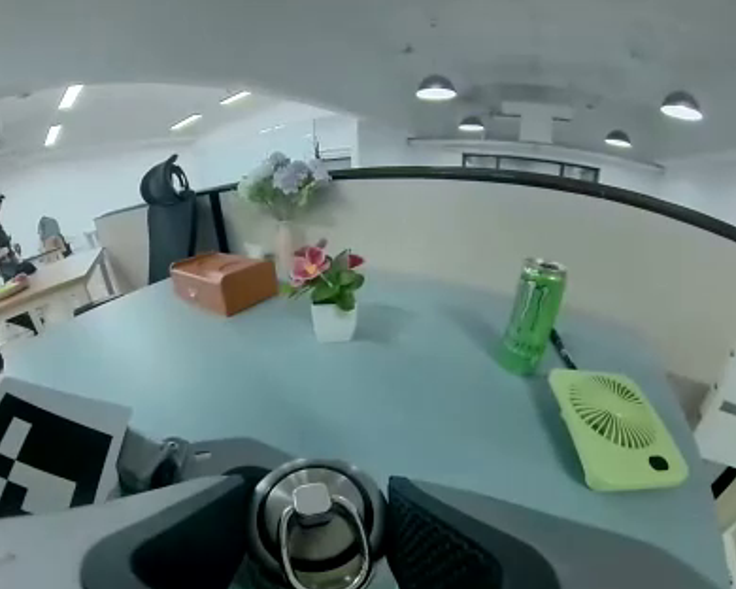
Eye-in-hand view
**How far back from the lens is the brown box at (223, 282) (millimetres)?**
I'd say 507 millimetres.

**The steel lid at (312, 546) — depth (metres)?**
The depth is 0.063 metres.

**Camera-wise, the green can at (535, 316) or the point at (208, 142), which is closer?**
It's the green can at (535, 316).

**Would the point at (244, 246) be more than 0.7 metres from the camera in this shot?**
Yep.

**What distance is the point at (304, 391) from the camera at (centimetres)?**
33.1 centimetres, roughly.

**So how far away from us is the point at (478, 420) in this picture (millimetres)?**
That's 293 millimetres.

